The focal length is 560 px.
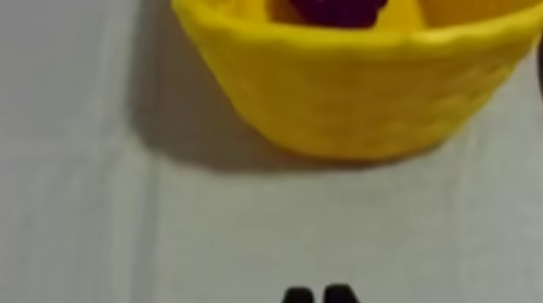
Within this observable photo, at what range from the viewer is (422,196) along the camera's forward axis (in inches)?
11.77

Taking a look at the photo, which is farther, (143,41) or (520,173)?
(143,41)

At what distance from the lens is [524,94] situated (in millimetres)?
334

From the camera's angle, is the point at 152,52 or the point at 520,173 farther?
the point at 152,52

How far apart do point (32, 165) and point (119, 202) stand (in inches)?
2.62

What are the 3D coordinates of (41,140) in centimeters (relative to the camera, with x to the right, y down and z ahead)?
(-14.4, -0.8, 32.9)

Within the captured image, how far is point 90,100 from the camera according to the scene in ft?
1.12

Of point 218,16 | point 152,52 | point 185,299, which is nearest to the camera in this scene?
point 218,16

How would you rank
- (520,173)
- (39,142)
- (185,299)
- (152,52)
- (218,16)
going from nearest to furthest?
1. (218,16)
2. (185,299)
3. (520,173)
4. (39,142)
5. (152,52)

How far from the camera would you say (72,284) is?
0.916ft

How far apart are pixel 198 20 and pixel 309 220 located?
4.92 inches

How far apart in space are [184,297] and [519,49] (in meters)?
0.20

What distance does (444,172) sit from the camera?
307mm

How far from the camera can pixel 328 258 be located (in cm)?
28.2

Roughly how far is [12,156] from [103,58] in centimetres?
8.9

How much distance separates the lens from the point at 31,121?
33.7cm

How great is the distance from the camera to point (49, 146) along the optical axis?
0.33 meters

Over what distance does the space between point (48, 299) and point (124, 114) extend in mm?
121

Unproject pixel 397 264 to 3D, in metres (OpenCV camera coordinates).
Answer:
(0.065, 0.058, 0.279)

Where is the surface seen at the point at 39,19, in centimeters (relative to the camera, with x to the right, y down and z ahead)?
(-17.4, -10.1, 38.6)

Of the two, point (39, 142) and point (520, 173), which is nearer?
point (520, 173)

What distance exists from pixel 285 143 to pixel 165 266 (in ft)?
0.30

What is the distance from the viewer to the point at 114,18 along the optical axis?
38.0cm
